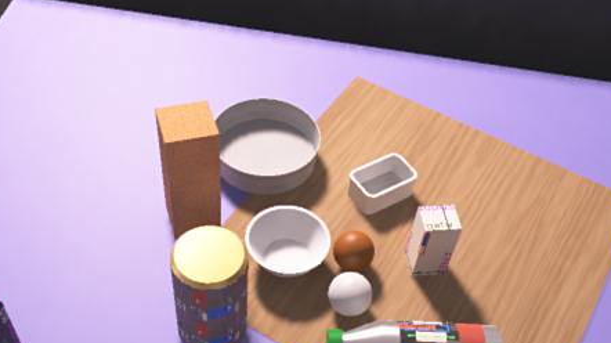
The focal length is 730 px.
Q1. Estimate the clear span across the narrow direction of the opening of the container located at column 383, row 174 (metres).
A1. 0.039 m

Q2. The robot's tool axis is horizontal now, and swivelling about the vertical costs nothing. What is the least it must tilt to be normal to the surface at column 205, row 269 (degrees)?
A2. 90°

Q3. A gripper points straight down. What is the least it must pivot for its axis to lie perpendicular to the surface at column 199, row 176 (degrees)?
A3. 90°

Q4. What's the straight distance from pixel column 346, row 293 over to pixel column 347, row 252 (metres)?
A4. 0.052 m

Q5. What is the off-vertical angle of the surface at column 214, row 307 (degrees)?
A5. 0°

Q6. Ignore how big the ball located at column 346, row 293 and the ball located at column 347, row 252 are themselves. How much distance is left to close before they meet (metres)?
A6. 0.011 m

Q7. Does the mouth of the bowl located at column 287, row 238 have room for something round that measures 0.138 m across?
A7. no

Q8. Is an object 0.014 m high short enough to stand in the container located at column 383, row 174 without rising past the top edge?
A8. yes

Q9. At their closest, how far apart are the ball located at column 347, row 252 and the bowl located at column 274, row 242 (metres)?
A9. 0.007 m

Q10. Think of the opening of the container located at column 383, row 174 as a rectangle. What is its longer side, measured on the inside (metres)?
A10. 0.064 m

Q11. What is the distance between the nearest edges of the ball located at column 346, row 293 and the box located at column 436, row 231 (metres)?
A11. 0.058 m

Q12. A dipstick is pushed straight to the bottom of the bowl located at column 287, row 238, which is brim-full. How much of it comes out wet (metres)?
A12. 0.031 m

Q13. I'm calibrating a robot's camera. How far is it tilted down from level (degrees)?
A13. 47°

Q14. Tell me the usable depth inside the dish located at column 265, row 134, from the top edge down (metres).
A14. 0.030 m

